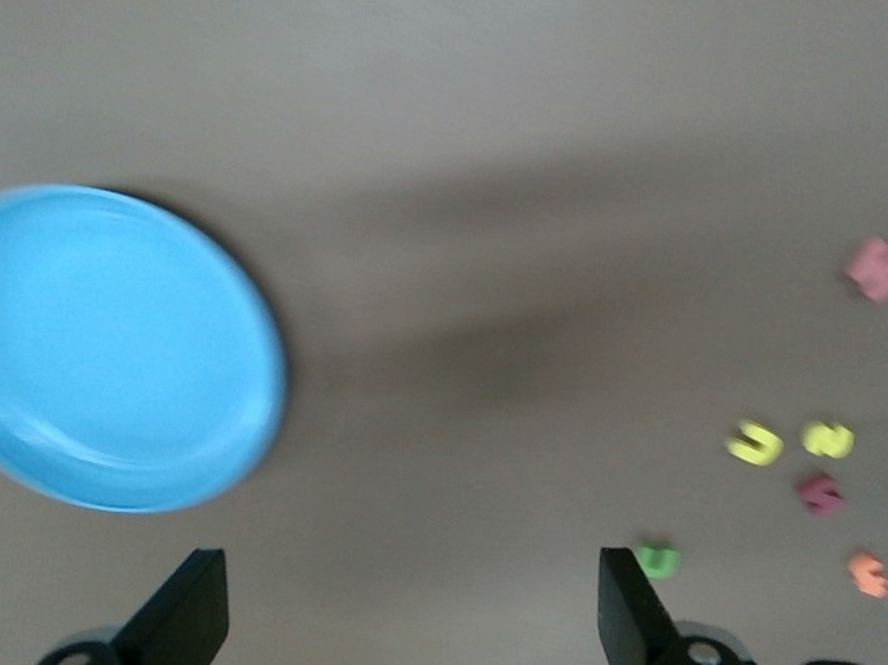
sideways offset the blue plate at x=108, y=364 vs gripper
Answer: 19.7 centimeters to the left
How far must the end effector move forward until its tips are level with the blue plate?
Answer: around 21.3 centimeters
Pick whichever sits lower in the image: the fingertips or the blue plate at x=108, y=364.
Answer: the fingertips
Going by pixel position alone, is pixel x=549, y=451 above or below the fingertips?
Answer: above
